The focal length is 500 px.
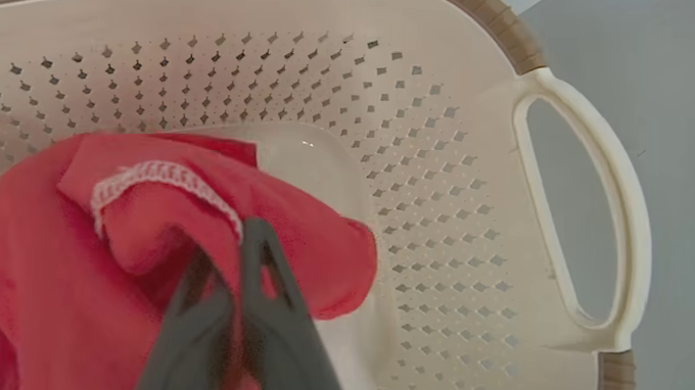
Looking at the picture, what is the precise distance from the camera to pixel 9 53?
0.514 feet

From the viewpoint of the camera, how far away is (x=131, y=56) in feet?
0.607

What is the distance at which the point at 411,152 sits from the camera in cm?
25.3

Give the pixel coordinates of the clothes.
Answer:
(29, 302)

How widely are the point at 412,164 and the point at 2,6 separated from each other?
188 mm

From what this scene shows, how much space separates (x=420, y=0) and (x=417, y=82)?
0.042 m

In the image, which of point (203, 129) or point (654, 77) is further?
point (654, 77)

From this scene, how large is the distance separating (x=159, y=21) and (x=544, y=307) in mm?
186

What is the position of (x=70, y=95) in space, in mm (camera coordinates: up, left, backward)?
(40, 114, -189)

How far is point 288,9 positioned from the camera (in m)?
0.192

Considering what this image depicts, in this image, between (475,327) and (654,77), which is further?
(654,77)

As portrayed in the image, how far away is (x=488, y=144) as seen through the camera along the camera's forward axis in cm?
22.4

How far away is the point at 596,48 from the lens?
1.428 feet

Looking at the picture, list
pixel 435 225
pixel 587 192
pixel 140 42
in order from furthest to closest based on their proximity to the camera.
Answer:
pixel 587 192 > pixel 435 225 > pixel 140 42

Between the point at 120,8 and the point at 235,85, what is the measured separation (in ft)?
0.252

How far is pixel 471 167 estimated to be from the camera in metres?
0.233

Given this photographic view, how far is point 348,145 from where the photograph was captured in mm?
278

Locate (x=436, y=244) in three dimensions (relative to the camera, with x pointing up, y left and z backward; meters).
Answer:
(-0.023, -0.041, -0.253)
